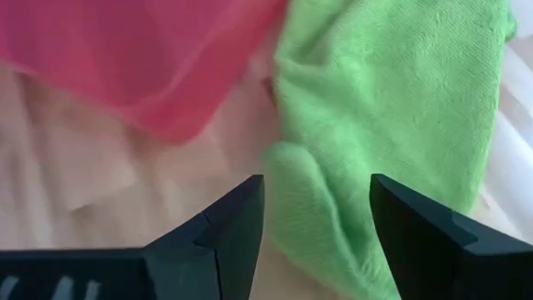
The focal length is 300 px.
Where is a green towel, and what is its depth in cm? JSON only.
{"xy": [395, 33], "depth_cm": 19.9}
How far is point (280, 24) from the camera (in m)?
0.212
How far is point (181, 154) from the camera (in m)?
0.170
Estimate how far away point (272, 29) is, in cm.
21.1
